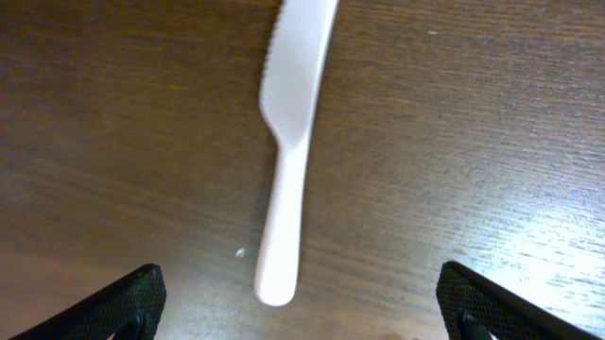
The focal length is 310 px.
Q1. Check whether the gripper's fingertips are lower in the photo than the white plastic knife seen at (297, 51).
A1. yes

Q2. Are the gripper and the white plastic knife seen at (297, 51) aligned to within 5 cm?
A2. no

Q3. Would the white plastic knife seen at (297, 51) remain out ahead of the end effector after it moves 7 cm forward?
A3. no

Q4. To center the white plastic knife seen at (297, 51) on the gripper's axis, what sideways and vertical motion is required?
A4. 0.2 cm left; 6.2 cm up

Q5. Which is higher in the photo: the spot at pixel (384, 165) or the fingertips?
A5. the spot at pixel (384, 165)

